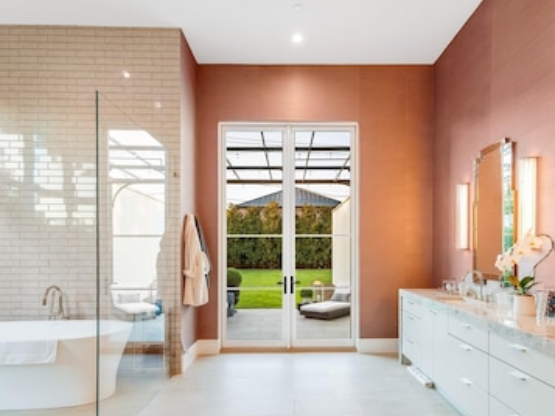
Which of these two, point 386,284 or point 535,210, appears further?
point 386,284

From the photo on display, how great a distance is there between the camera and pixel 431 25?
4441 mm

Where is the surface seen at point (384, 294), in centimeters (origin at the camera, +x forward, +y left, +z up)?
(509, -134, -108)

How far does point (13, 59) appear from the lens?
4.60 meters

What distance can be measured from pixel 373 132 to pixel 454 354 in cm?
298

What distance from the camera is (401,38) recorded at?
4684mm

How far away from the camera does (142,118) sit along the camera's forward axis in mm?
3916

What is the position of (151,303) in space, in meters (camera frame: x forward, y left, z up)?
(3.68, 1.11, -0.86)

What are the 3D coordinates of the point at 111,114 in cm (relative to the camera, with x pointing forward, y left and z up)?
(324, 123, 68)

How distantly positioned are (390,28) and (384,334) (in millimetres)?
3453

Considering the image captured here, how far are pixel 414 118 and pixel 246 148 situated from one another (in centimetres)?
212

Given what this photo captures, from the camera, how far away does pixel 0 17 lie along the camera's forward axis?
14.7 feet

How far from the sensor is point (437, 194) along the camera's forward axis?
5.09 m

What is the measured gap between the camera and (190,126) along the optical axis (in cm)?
496

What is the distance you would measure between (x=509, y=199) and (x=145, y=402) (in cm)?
343

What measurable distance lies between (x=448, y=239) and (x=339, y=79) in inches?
92.2

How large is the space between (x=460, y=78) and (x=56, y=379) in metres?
4.74

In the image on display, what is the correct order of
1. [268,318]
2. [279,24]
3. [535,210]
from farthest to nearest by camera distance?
[268,318]
[279,24]
[535,210]

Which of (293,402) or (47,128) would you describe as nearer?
(293,402)

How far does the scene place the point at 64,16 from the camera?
4.43 m

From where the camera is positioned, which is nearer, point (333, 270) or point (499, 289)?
point (499, 289)

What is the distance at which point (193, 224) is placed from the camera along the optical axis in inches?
182

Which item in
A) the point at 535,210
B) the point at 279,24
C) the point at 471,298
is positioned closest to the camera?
the point at 535,210
